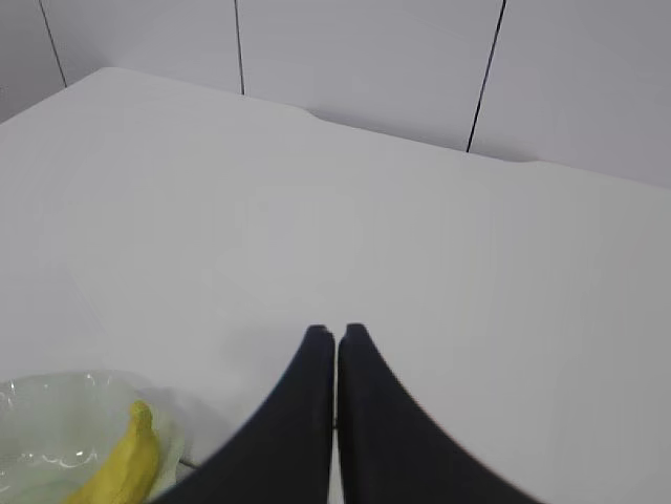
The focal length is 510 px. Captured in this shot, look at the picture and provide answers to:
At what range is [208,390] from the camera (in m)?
0.475

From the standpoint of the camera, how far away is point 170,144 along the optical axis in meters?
0.797

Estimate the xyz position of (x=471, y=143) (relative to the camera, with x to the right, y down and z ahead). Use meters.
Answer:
(0.210, -0.139, 0.810)

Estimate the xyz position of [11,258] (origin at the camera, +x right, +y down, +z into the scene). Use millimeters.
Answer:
(-375, 31, 596)

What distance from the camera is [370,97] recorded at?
0.826 meters

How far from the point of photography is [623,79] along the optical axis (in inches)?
26.38

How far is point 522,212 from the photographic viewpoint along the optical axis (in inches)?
27.33

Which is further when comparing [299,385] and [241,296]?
[241,296]

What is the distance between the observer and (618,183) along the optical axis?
0.755 meters

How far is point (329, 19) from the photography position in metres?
0.771

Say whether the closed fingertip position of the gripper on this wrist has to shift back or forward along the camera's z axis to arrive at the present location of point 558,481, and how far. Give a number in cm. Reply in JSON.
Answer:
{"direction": "forward", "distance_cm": 30.1}

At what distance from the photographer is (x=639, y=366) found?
1.675 feet

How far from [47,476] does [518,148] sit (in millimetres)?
706

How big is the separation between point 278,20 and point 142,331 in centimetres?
52.4

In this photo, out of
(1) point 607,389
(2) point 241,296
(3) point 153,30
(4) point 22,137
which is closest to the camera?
(1) point 607,389

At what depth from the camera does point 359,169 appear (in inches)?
30.09

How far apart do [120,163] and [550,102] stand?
620mm

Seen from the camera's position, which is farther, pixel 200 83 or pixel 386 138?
pixel 200 83

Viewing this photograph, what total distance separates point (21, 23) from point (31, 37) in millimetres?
30

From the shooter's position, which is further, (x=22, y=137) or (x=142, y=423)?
(x=22, y=137)

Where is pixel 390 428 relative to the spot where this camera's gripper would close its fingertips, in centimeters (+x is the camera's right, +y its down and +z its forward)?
(0.9, 0.3, -4.6)

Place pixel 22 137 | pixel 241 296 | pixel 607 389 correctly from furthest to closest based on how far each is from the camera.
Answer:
1. pixel 22 137
2. pixel 241 296
3. pixel 607 389

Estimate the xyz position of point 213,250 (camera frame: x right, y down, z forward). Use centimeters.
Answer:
(-14.9, 2.2, 61.8)

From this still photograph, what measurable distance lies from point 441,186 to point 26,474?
57.3 centimetres

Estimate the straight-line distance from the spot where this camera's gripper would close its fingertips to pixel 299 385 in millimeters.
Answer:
33

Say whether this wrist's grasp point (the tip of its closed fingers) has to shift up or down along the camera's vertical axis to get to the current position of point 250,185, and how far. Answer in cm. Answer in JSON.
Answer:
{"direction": "up", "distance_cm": 9.1}

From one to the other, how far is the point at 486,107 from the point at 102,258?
22.13 inches
